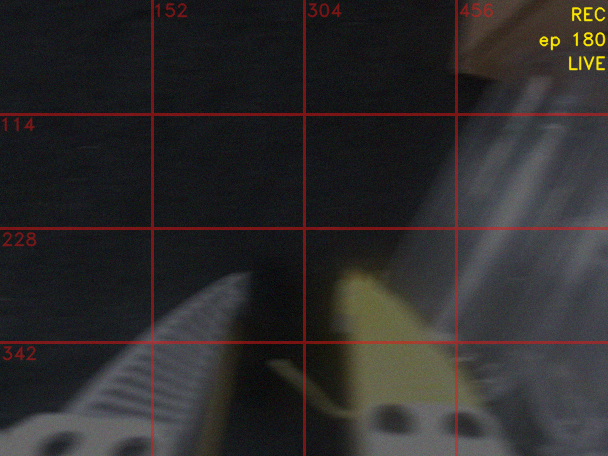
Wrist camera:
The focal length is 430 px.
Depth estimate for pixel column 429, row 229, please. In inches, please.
6.2 inches
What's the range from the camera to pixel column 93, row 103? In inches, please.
5.8 inches
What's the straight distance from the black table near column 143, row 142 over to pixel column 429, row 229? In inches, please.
4.2 inches
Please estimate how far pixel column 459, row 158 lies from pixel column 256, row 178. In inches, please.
2.9 inches
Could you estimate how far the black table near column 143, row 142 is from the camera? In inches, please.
5.9 inches
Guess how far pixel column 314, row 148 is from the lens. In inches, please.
6.1 inches
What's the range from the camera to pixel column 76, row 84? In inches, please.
5.8 inches
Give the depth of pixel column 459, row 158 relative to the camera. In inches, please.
6.3 inches
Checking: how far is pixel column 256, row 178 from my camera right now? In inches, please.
6.0 inches
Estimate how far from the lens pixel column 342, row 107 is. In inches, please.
6.2 inches
